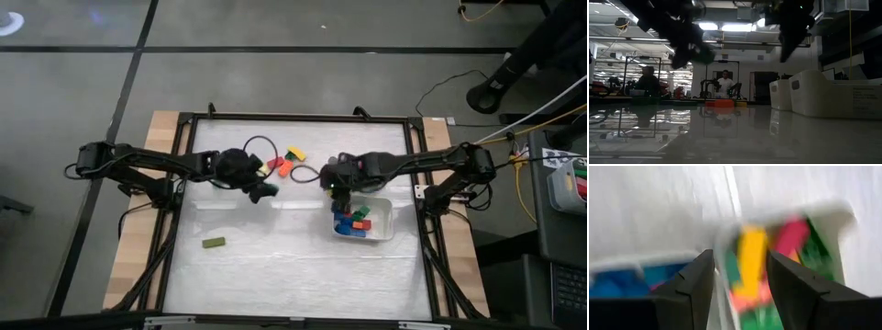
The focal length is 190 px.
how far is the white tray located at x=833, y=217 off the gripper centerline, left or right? 109 mm to the right
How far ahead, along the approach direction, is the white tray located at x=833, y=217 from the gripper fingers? 91 mm
